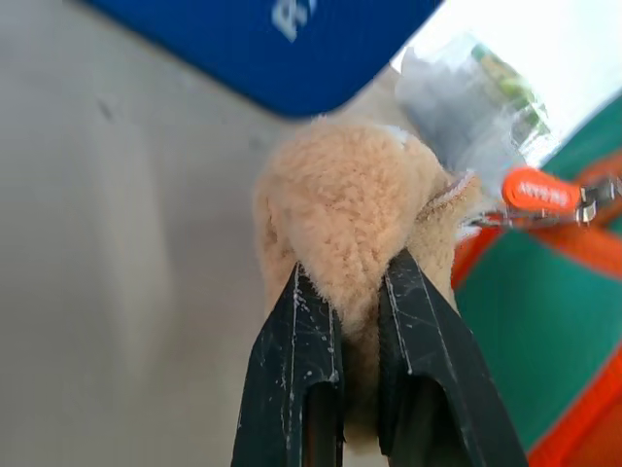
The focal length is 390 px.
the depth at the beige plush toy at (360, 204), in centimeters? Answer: It's about 7.2 cm away.
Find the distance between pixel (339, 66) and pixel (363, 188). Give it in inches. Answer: roughly 8.1 in
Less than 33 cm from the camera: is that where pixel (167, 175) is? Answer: Yes.
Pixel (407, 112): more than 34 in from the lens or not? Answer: No.
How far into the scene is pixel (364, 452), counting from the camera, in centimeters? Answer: It's about 7.0 cm away.
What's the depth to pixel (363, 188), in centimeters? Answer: It's roughly 7.3 cm from the lens.
